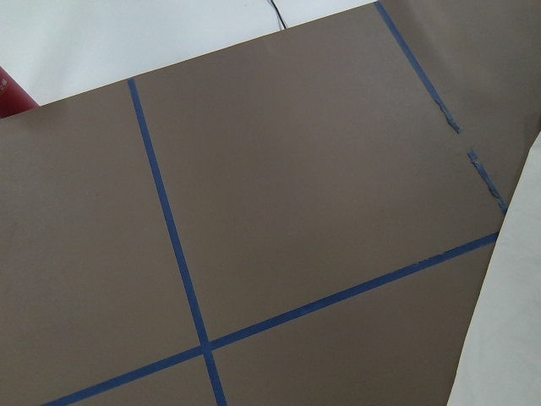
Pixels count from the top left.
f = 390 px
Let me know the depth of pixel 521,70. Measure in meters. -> I'd say 0.564 meters.
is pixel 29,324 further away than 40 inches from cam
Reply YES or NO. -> NO
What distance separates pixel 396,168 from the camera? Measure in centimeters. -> It's roughly 51.8 centimeters from the lens.
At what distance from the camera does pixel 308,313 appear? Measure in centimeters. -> It's 45.8 centimeters away.
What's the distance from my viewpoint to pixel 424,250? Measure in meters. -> About 0.479 meters.
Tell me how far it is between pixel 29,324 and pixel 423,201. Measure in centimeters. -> About 50.3 centimeters, straight-line.
